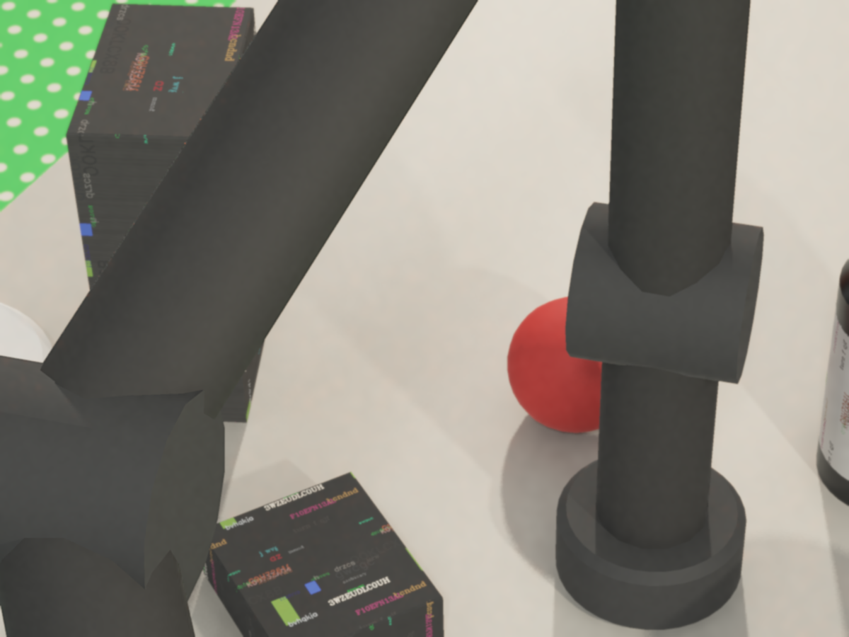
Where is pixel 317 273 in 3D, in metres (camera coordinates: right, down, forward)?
(-0.053, -0.022, 1.117)

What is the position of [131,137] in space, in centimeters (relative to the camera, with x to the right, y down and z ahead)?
(-12.2, -7.5, 93.3)

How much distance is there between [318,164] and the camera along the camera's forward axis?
1.933 feet

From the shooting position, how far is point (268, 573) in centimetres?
92.6

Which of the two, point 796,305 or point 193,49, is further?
point 796,305

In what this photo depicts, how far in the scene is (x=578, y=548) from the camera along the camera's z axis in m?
0.927

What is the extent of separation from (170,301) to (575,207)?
1.954 ft

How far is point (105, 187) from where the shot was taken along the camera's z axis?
0.952 meters

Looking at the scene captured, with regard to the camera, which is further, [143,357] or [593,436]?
[593,436]

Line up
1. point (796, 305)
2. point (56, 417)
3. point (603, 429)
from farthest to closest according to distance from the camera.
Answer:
point (796, 305) → point (603, 429) → point (56, 417)

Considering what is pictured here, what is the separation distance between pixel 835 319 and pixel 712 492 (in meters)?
0.090

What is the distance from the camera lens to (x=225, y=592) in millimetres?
940

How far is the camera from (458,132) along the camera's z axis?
1.205m

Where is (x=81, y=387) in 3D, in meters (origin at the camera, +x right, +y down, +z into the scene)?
(-0.088, 0.018, 0.574)

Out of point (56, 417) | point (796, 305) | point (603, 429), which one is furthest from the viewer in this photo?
point (796, 305)

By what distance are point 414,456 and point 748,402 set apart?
0.519 ft

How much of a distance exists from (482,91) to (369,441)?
28.1cm

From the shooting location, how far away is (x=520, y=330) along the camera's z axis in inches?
39.76

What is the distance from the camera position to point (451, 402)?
104.4cm

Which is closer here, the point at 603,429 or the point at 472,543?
the point at 603,429

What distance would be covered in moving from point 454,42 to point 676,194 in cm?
48.9

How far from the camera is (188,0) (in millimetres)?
2780

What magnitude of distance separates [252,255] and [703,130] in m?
0.249
